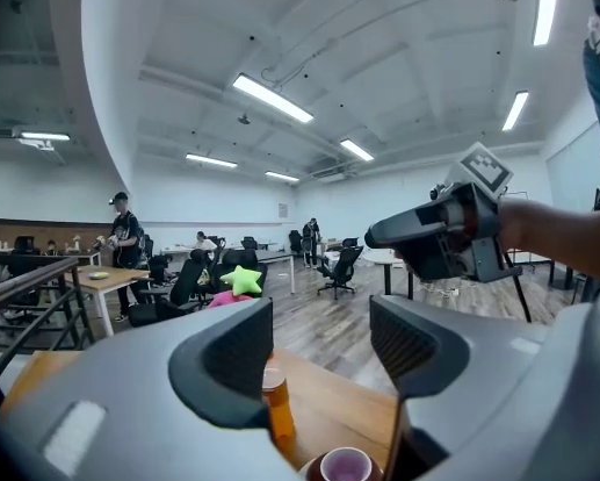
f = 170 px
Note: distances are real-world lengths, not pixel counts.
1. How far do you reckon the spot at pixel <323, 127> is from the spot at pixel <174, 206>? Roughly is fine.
489 centimetres.
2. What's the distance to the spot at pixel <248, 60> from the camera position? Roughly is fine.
187 centimetres.
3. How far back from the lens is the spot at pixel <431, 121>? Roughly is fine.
317 centimetres.
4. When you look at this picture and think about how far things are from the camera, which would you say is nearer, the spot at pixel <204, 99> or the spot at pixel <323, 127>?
The spot at pixel <204, 99>.
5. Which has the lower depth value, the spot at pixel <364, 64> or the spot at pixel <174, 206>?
The spot at pixel <364, 64>.
